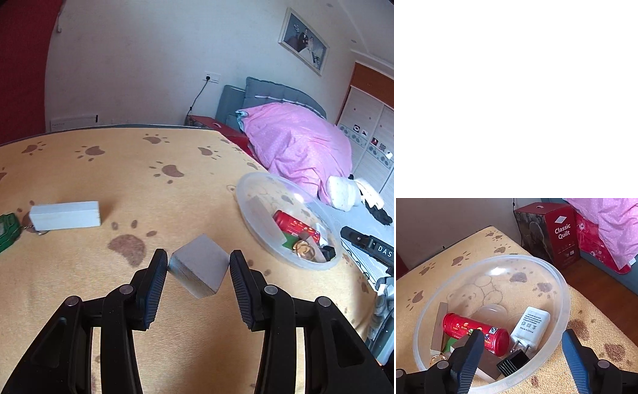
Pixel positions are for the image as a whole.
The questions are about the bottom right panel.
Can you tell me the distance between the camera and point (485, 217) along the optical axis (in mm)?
1441

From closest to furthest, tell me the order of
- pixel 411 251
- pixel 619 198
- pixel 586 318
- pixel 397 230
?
pixel 586 318, pixel 619 198, pixel 397 230, pixel 411 251

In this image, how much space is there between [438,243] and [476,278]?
139.4 cm

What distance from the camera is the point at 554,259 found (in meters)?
1.28

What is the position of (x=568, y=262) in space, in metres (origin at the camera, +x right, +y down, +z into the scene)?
(0.443, -0.284, 1.344)

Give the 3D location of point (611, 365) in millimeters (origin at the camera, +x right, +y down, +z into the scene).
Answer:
(49, 37, 71)

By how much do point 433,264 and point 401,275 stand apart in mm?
1103

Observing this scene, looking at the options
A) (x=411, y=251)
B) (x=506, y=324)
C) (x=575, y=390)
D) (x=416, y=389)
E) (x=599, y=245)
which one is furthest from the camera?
(x=411, y=251)

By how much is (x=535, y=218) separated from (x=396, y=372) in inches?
51.16

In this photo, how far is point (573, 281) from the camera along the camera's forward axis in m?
1.22

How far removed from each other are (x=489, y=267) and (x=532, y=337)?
0.18 m

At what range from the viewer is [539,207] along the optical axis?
124.6 centimetres

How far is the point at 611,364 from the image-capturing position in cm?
7.2

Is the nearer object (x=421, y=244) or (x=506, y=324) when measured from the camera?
(x=506, y=324)

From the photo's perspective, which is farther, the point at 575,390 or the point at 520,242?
the point at 520,242

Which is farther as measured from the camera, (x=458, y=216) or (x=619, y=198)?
(x=458, y=216)

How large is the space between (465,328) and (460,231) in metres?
1.50

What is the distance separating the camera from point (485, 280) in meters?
0.30

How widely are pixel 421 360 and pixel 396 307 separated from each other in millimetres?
275

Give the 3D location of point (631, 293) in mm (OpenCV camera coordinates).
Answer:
(792, -12, 950)

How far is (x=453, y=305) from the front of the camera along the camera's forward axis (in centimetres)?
28.0

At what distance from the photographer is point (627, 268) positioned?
34.75 inches

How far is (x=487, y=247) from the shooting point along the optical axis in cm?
41.4
